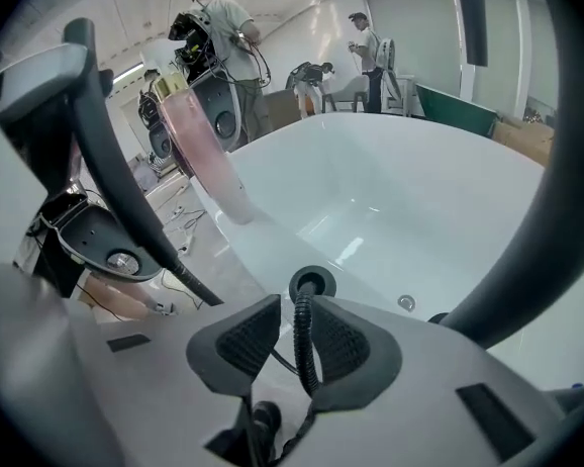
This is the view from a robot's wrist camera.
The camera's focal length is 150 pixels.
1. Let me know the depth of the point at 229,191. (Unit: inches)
8.1 in
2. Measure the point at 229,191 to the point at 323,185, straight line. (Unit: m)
0.594 m
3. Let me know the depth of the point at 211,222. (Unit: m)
1.259 m
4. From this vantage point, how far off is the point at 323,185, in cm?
71.7 cm
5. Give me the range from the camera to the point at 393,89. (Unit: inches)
57.2 in
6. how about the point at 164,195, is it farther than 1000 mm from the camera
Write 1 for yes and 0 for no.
1
